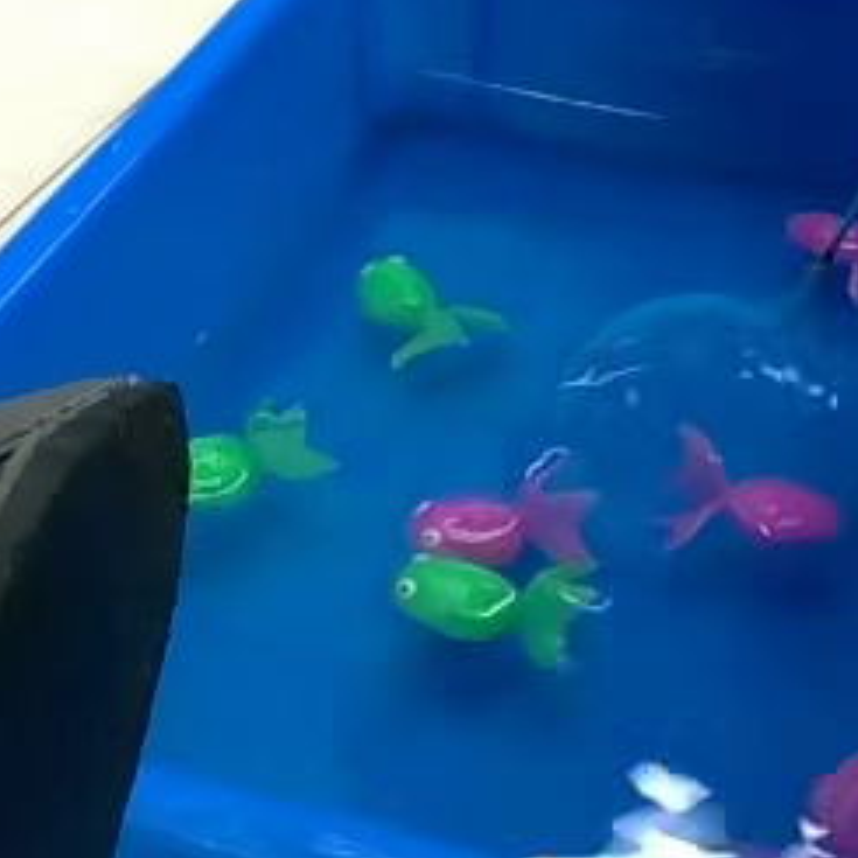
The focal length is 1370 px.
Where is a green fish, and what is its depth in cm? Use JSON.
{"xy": [453, 597], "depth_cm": 24.6}
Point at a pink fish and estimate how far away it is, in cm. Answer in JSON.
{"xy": [772, 509], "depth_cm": 27.3}
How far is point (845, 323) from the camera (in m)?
0.325
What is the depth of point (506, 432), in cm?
29.5
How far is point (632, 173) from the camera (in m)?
0.370
